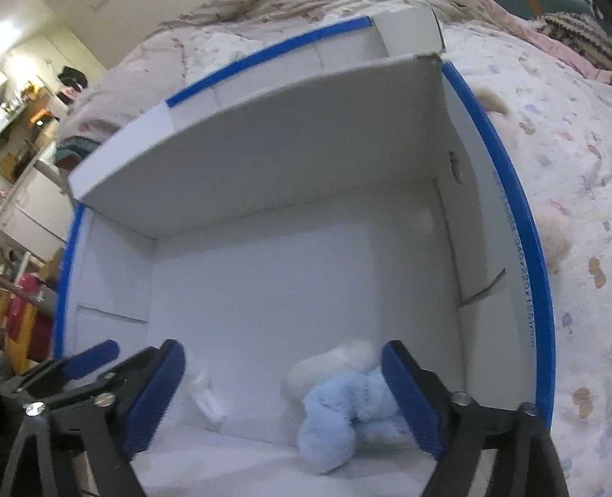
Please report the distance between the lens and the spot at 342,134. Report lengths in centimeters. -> Approx. 17.2 centimeters.
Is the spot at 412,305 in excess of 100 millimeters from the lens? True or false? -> True.
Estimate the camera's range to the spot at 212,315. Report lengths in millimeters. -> Approx. 246 millimeters.
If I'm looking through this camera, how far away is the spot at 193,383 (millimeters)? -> Approx. 200 millimeters.
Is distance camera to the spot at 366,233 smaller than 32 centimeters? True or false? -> True.
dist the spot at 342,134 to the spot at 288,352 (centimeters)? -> Approx. 17.0 centimeters.
